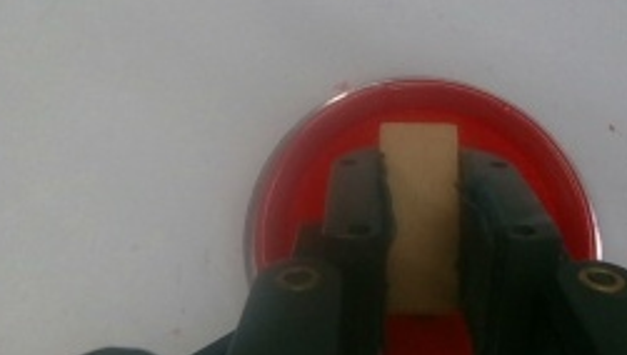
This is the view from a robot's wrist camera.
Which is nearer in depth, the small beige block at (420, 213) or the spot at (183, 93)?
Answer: the small beige block at (420, 213)
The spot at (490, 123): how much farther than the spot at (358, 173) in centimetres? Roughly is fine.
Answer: 3cm
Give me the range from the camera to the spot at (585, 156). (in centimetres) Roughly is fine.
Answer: 14cm
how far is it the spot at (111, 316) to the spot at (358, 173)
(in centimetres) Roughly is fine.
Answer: 7cm
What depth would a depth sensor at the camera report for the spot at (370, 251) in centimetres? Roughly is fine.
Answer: 8cm
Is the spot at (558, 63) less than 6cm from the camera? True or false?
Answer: false
